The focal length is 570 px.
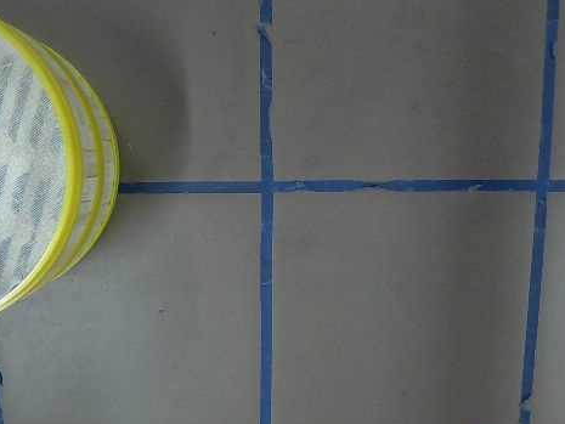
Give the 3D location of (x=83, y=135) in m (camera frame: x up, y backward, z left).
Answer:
(0.052, -0.381, 0.136)

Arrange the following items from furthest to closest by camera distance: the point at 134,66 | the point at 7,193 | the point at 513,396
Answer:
the point at 513,396, the point at 134,66, the point at 7,193

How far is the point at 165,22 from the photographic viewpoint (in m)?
0.472

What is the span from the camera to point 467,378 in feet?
1.687

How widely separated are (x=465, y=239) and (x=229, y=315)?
0.217m

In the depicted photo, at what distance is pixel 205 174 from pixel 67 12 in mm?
175

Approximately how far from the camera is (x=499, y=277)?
0.506 m

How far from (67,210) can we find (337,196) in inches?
8.96

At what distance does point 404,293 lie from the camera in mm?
502

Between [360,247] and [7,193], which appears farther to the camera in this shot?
[360,247]

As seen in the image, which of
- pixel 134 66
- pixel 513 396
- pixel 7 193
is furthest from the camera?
pixel 513 396

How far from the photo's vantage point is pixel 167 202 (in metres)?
0.485

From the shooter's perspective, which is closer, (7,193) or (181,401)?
(7,193)

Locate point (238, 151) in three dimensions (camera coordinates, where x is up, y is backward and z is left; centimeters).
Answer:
(5.2, -48.4, 3.7)

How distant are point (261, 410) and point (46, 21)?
384 millimetres

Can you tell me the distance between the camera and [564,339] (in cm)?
51.6

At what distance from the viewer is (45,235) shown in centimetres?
39.6

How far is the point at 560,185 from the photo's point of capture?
19.71 inches

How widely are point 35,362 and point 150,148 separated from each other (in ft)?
0.716

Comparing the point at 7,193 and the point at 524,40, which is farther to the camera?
the point at 524,40

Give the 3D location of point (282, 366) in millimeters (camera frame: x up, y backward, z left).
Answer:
(-139, -504, 0)

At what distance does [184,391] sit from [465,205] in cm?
29.8

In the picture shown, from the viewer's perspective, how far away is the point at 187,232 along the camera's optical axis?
0.488 metres
